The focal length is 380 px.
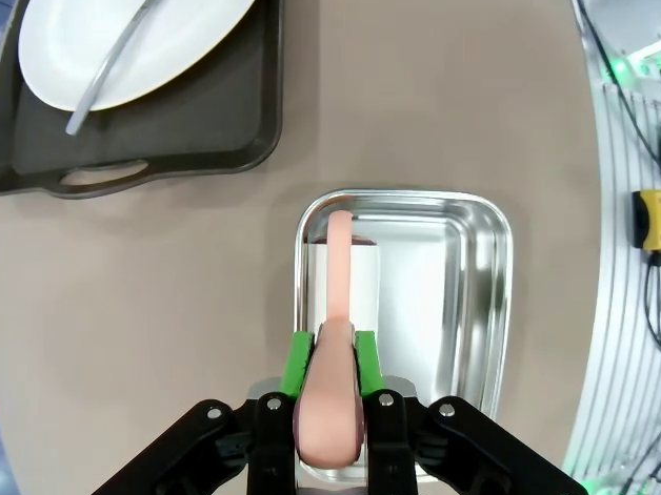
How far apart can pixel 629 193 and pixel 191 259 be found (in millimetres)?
547

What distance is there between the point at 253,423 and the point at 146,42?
0.943 ft

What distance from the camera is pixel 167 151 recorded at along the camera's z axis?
263mm

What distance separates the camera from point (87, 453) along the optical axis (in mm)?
275

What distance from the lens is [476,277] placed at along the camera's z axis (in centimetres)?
25.4

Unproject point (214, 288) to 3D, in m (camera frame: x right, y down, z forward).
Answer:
(-0.085, 0.030, 0.270)

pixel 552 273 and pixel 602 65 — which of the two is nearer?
pixel 552 273

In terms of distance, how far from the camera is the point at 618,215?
0.416m

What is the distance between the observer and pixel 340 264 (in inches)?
7.06

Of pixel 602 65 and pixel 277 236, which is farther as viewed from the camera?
pixel 602 65

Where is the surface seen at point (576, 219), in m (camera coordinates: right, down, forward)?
(0.200, -0.024, 0.267)

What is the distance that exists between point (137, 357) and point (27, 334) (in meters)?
0.128

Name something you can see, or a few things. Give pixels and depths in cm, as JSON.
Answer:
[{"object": "handle", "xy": [336, 300], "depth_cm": 17.2}]

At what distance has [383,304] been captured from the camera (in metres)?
0.269

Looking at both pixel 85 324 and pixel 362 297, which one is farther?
pixel 85 324

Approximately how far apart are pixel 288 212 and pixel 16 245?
0.262m

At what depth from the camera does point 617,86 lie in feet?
1.331

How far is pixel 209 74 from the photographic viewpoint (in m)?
0.263
